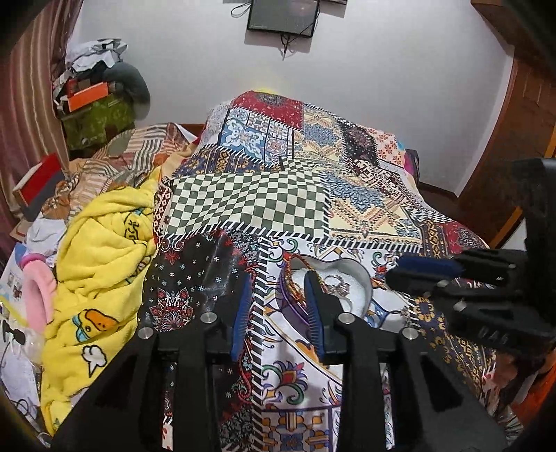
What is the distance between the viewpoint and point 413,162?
4.437ft

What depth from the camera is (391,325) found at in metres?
0.21

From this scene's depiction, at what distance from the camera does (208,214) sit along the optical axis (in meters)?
0.29

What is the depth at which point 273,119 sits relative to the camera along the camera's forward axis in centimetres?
60.9

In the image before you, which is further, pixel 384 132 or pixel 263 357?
pixel 384 132

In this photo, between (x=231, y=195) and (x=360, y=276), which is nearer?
(x=360, y=276)

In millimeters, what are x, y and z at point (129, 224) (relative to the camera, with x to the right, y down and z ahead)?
(-266, 0, 313)

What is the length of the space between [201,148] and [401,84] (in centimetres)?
146.4

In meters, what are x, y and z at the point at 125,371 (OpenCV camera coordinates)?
(-0.051, 0.049, 0.044)

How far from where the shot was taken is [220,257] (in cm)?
23.9

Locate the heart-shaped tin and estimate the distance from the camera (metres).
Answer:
(361, 283), 0.215 metres

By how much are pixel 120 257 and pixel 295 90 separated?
1.38 metres

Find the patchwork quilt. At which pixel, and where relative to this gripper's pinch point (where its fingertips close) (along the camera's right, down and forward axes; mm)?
(250,204), offset (-38, -60, 148)

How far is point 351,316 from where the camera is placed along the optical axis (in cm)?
7.6

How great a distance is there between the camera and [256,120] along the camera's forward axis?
57.6cm

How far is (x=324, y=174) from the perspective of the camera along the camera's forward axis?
37.3cm

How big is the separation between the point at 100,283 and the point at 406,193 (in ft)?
2.59

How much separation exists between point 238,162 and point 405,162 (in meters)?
0.66

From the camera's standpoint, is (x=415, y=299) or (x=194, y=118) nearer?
(x=415, y=299)
